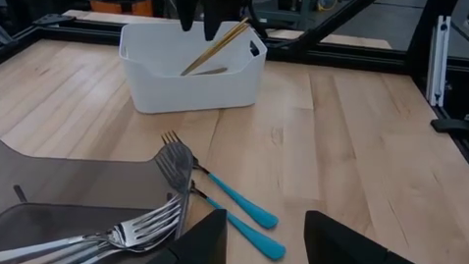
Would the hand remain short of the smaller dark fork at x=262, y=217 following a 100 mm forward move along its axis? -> Yes.
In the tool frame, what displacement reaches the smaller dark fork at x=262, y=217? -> Right: 10 mm, down: 92 mm, forward: 184 mm.
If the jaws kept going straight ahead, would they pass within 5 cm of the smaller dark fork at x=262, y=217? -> No.
